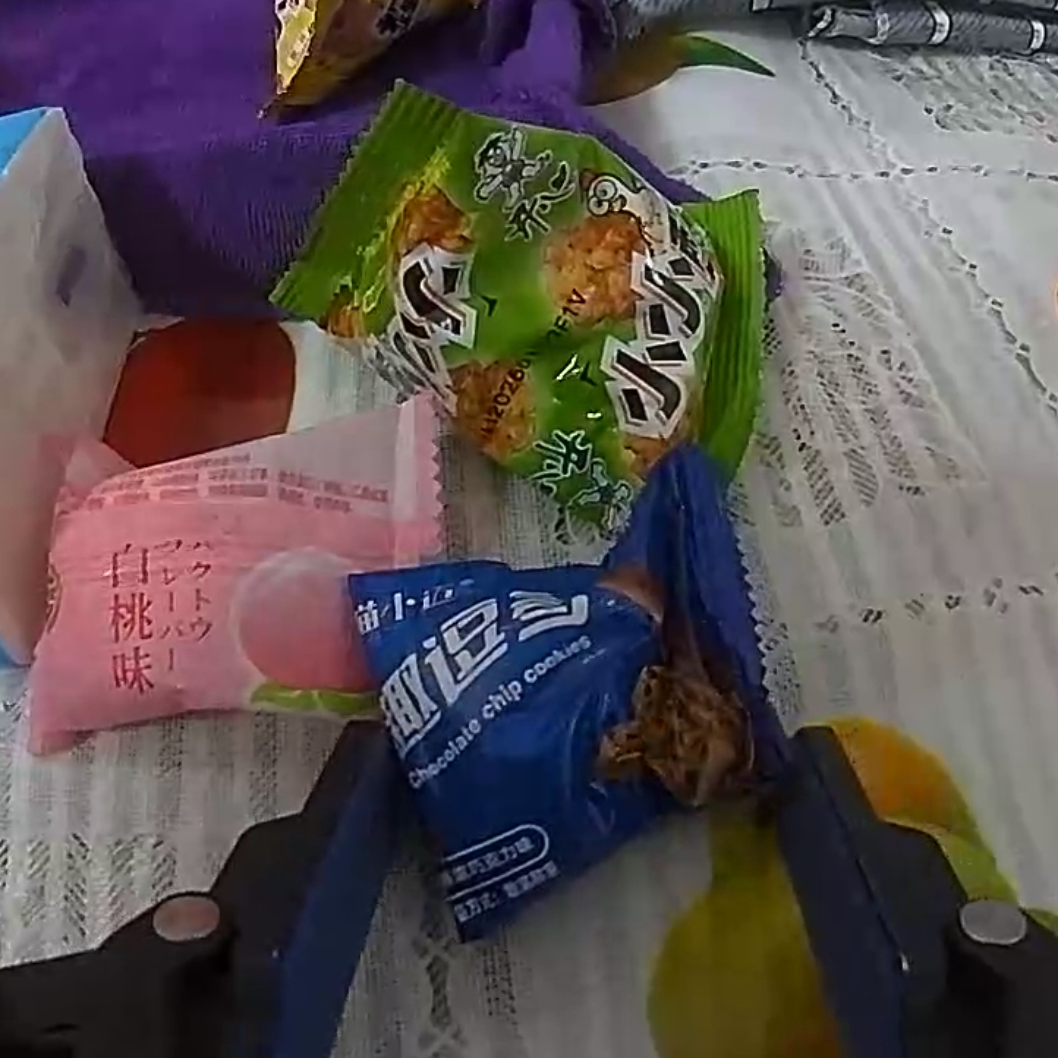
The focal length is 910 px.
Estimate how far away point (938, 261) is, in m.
0.19
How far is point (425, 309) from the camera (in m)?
0.12
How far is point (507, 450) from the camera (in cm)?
14.0
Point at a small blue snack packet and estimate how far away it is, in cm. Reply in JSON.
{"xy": [559, 708], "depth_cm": 10.9}
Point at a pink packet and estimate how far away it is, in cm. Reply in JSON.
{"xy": [201, 575], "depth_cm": 11.6}
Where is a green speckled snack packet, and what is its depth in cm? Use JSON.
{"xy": [583, 317], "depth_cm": 13.2}
